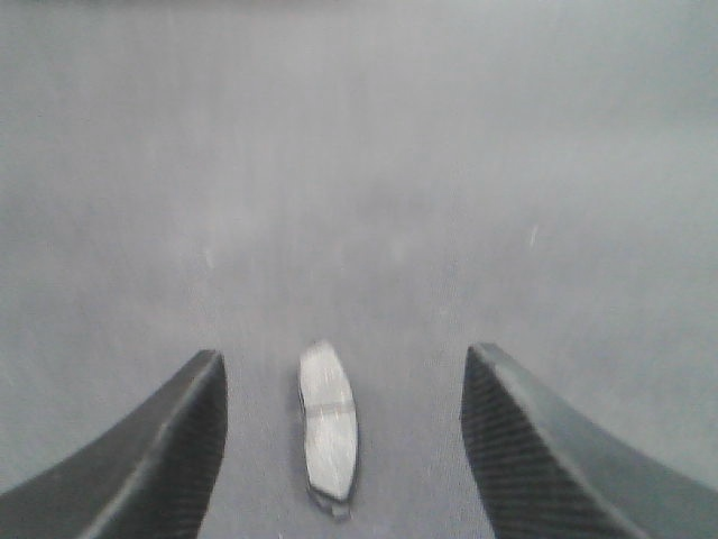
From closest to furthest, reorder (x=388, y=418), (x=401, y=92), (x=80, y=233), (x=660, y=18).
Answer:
1. (x=388, y=418)
2. (x=80, y=233)
3. (x=401, y=92)
4. (x=660, y=18)

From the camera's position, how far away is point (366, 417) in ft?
1.213

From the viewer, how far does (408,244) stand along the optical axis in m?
0.478

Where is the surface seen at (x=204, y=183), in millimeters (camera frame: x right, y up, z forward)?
(-132, 57, 517)

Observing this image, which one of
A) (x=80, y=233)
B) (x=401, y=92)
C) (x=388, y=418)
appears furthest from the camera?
(x=401, y=92)

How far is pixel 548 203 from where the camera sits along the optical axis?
1.709 feet

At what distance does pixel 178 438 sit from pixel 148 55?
66.4 cm

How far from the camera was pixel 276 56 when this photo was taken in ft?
2.226

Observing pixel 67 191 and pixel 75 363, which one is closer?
pixel 75 363

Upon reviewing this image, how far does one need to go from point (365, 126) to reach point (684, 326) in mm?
345

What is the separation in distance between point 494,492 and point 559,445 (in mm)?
29

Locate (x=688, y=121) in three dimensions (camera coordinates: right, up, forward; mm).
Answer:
(382, 138, 626)

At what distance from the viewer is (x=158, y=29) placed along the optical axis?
0.705 m

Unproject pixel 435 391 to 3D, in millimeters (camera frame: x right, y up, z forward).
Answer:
(62, -102, 385)

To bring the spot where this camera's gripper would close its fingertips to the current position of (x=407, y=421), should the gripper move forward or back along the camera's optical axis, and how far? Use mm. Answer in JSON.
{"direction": "forward", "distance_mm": 249}

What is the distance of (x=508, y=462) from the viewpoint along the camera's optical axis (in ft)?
0.313

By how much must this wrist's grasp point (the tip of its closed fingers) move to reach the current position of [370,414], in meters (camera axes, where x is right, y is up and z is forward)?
(0.016, -0.083, 0.251)

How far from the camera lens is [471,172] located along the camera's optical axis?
0.547 m

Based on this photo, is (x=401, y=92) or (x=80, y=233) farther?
(x=401, y=92)

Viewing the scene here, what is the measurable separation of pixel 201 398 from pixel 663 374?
403 millimetres

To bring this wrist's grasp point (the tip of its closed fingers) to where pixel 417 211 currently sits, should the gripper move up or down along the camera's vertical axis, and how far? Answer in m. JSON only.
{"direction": "up", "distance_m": 0.060}

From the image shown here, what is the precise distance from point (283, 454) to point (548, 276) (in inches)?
10.08

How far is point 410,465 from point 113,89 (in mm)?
501

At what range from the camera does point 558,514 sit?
3.01 inches

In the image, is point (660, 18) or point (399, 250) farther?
point (660, 18)

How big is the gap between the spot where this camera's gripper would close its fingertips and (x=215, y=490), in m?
0.256

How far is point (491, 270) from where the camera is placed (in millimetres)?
462
